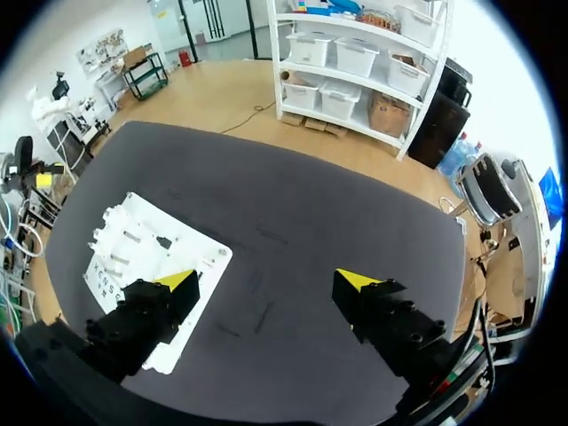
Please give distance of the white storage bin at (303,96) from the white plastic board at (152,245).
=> roughly 53.5 inches
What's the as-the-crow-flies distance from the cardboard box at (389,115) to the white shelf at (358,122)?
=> That's roughly 10.1 inches.
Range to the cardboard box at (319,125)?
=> About 53.9 inches.
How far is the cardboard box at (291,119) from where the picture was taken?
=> About 56.3 inches.
